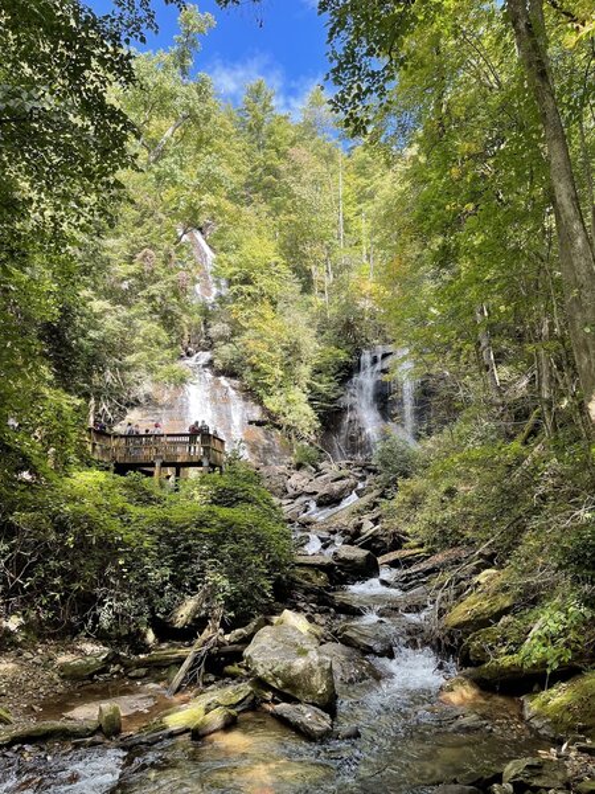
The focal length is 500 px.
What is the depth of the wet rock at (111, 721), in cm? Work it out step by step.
Edge pixels: (110, 703), (110, 738)
True span ≈ 35.6 cm
Span in pixels = 738 - 703 = 35 px
Depth = focal length · true span / span in pixels = 500 · 35.6 / 35 = 508.6 cm
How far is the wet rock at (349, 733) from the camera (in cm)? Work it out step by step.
Edge pixels: (334, 733), (360, 731)
True span ≈ 27.4 cm
Span in pixels = √((360 - 334)² + (733 - 731)²) = 26 px
Depth = focal length · true span / span in pixels = 500 · 27.4 / 26 = 526.9 cm
